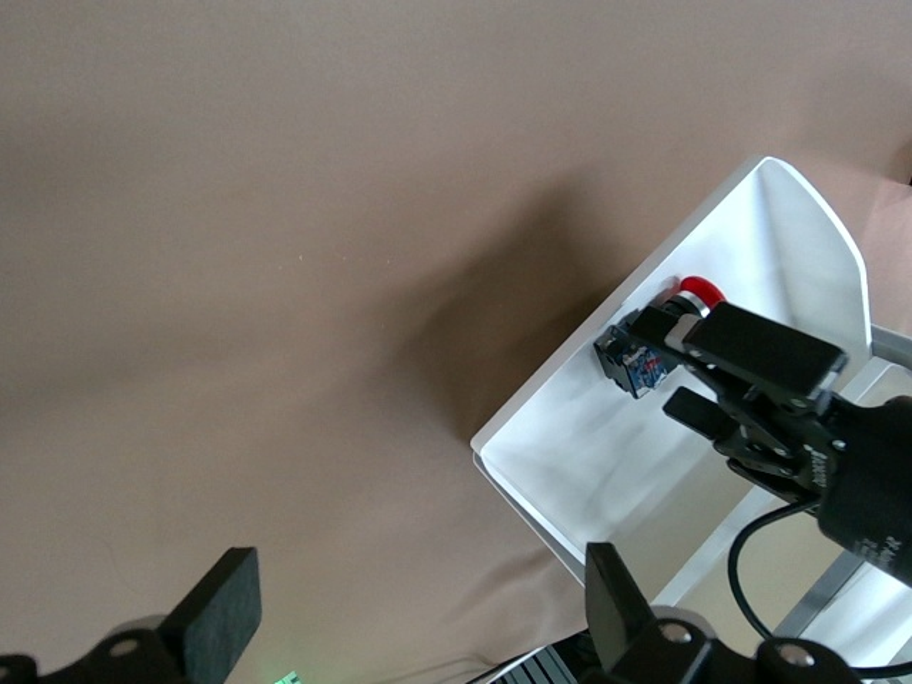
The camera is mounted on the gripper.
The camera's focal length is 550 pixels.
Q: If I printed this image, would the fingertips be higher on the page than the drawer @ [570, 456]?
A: No.
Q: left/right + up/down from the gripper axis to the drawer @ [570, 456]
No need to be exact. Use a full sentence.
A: It's 0.09 meters right and 0.03 meters down in the gripper's frame.
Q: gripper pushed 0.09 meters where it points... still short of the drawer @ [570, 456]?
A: Yes.
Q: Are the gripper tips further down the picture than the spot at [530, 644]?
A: No.
